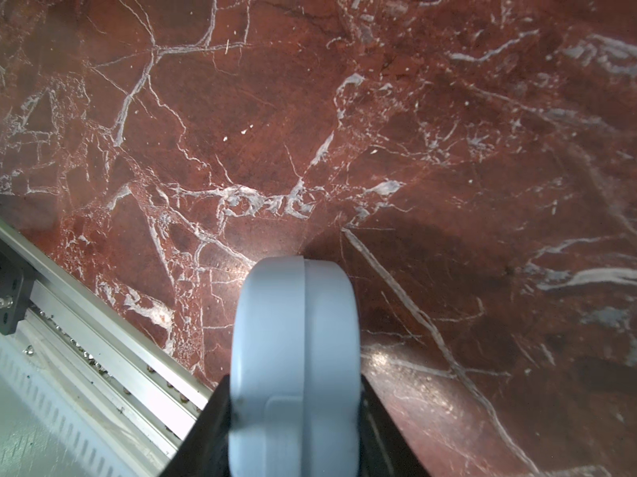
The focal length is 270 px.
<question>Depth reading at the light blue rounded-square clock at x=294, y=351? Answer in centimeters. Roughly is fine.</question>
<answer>Around 8 cm.</answer>
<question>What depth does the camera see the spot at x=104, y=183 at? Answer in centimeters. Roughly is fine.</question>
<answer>Around 22 cm.</answer>
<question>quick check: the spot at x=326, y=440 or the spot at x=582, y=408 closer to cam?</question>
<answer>The spot at x=326, y=440.</answer>
